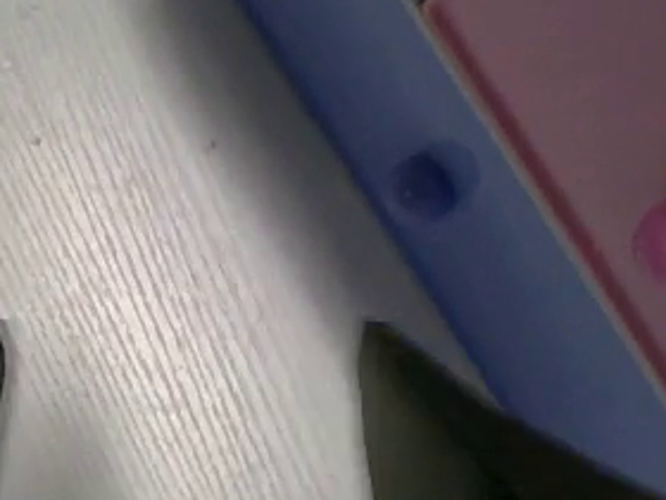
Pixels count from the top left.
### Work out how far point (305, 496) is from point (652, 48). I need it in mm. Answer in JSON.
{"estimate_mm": 162}

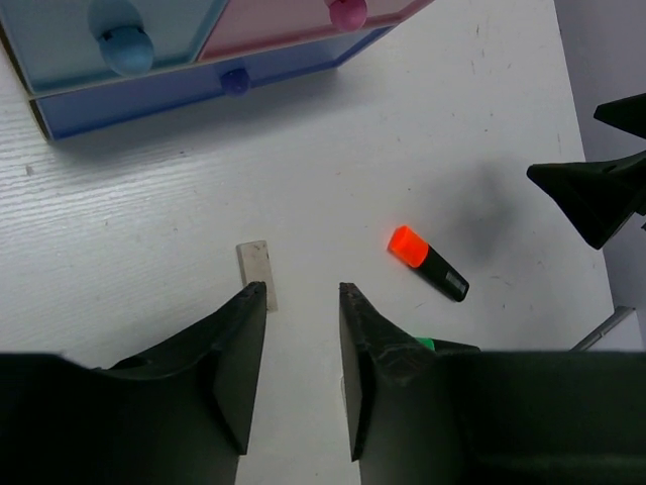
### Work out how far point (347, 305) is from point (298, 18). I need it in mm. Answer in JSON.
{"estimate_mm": 154}

